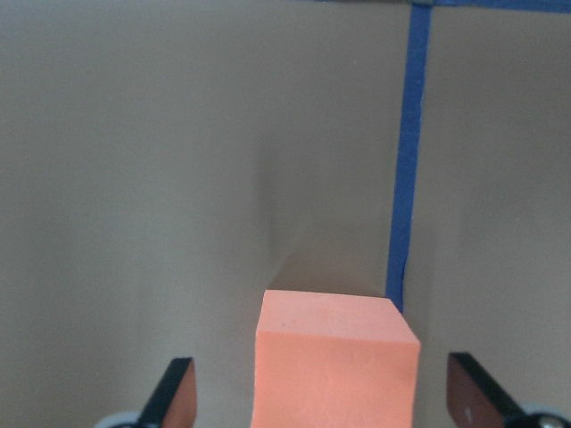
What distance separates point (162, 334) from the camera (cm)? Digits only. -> 21.1
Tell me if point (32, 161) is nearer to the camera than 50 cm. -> Yes.
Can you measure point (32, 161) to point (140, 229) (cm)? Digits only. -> 6.3
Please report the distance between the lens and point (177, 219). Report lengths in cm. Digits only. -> 20.5
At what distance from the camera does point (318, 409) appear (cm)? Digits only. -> 15.3
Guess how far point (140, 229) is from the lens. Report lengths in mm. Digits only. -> 206
